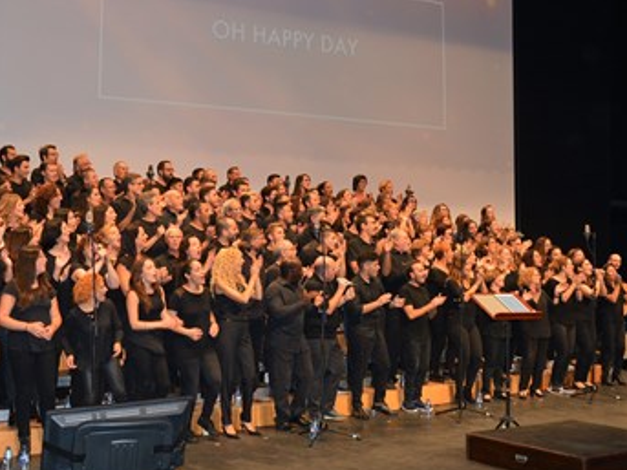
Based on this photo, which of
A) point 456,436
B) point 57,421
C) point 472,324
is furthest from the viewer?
point 472,324

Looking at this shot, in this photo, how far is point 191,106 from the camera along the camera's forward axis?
36.7 feet

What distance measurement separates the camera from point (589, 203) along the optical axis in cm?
1565

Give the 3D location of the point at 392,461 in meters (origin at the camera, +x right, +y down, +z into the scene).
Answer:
(0.58, 1.70, 7.34)

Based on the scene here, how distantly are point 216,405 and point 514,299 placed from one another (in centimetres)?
290

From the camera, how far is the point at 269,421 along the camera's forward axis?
347 inches

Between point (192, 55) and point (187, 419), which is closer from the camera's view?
point (187, 419)

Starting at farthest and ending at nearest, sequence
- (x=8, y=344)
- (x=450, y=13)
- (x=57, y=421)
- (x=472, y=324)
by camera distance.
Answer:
(x=450, y=13) → (x=472, y=324) → (x=8, y=344) → (x=57, y=421)

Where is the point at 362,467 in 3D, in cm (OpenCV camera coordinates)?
(36, 169, 714)

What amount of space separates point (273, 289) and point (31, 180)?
104 inches

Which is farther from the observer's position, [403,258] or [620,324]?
[620,324]

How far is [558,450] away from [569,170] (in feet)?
31.1

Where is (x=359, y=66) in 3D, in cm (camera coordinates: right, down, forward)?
(60, -221, 1276)

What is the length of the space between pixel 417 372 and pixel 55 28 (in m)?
5.28

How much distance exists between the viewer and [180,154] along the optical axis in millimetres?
11106

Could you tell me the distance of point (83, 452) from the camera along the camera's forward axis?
4.32 m

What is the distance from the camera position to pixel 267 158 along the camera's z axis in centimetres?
1183

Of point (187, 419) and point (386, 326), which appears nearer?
point (187, 419)

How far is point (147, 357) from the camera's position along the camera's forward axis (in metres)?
7.71

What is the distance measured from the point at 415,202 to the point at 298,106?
1.88m

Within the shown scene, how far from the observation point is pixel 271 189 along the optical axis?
34.3 ft

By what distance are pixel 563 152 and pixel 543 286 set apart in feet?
15.6

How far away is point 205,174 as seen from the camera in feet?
31.6
